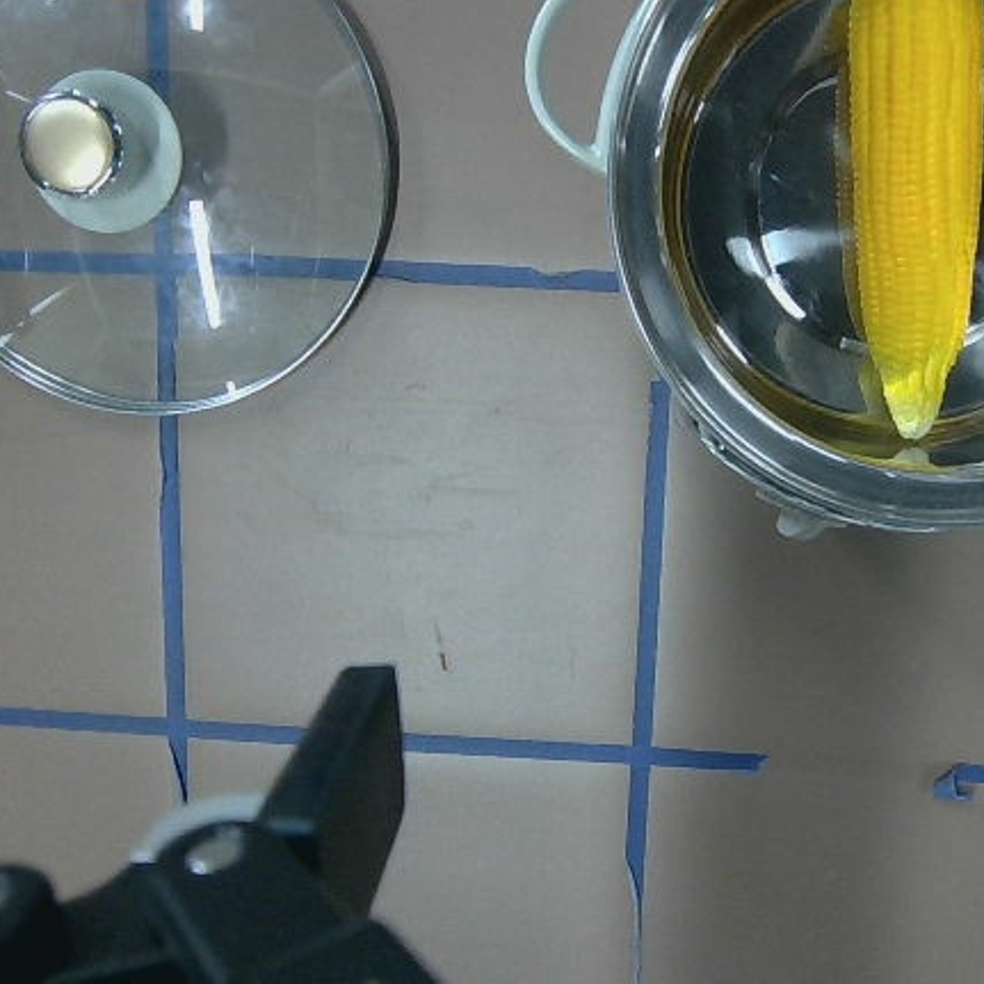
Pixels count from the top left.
Query: what sideways move puts the gripper in line with the lid? A rough figure will do.
Result: left 0.23 m
Query: how much further does the gripper need to advance to be level with the lid
A rough figure will do.
Result: 0.32 m
Query: Figure out the distance from the fingertips to the corn near [914, 35]. A rough figure will do.
Result: 0.30 m
Query: Please tell me if, in the camera image, the end effector must shift up or down to be aimed at the lid.
Result: up
